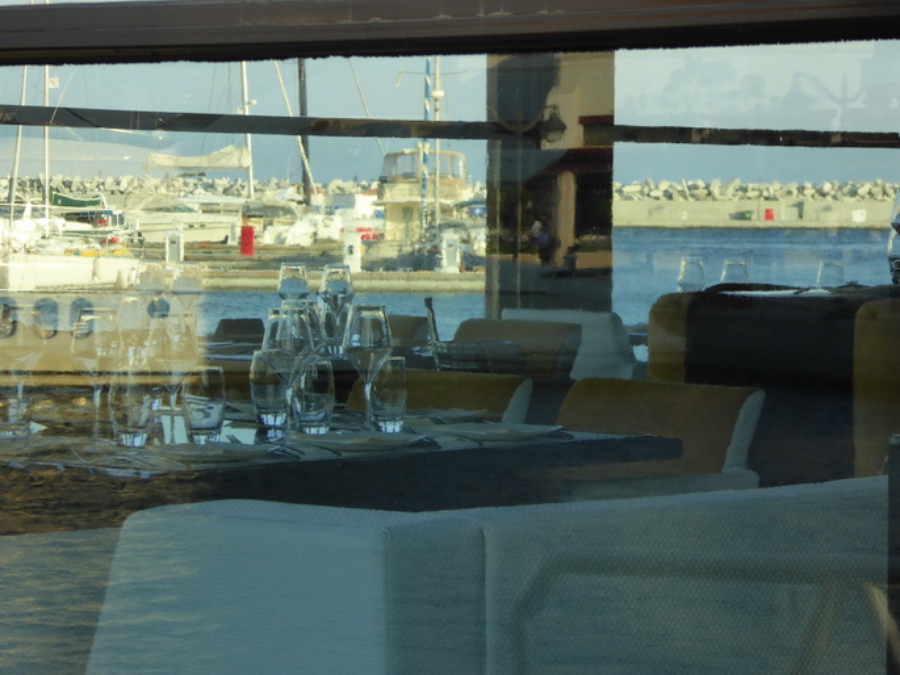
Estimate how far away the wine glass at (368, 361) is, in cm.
719.5
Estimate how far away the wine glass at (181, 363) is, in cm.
682.1
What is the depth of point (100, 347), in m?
6.845
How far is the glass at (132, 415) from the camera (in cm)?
674.0
